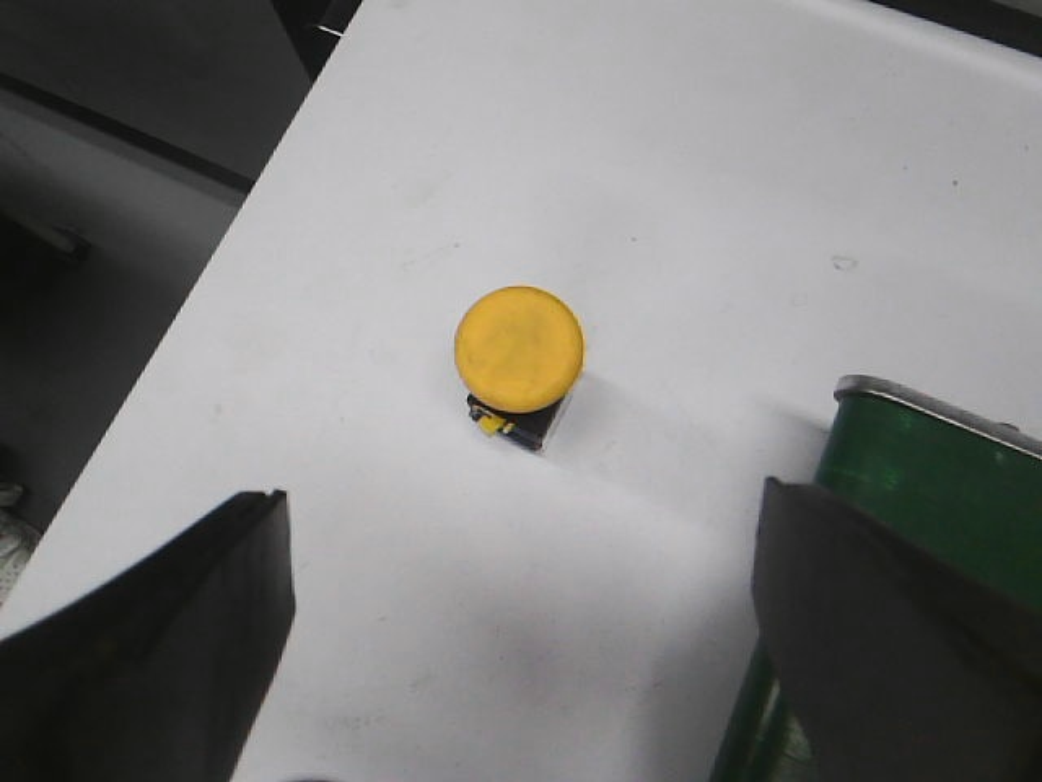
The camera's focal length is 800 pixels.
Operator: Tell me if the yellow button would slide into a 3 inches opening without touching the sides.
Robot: yes
